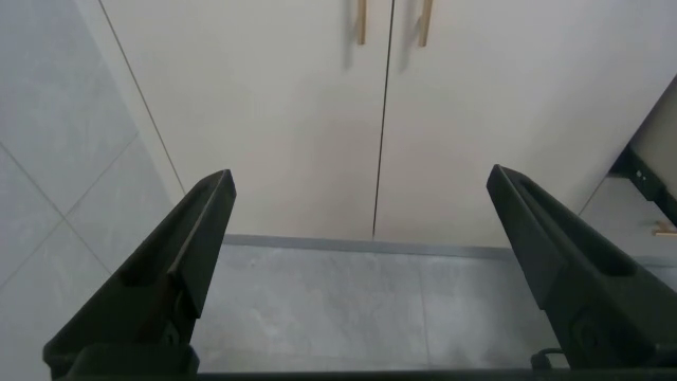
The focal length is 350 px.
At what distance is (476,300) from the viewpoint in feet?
2.769

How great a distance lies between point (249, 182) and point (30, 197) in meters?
0.354

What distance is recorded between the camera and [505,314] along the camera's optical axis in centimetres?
81.6

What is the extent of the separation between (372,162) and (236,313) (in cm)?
50.0

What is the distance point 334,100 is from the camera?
1.872 ft

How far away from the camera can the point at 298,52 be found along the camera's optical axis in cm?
51.9

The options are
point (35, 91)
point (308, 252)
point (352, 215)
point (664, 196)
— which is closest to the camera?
point (35, 91)

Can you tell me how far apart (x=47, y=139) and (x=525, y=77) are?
683mm

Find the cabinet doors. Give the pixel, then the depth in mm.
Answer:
[316,116], 597 mm

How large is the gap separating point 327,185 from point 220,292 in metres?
0.415

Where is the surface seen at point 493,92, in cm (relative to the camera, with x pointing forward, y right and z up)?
(53.9, 24.4, 16.2)

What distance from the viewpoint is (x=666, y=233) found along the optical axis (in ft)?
2.353

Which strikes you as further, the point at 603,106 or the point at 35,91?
the point at 603,106

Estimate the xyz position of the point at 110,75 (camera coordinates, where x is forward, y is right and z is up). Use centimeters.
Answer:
(56.4, -37.5, 19.9)

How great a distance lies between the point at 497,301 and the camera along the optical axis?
0.840 m

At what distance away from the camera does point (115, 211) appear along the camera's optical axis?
0.597 meters

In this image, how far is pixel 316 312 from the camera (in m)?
0.834

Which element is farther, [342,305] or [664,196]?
[342,305]
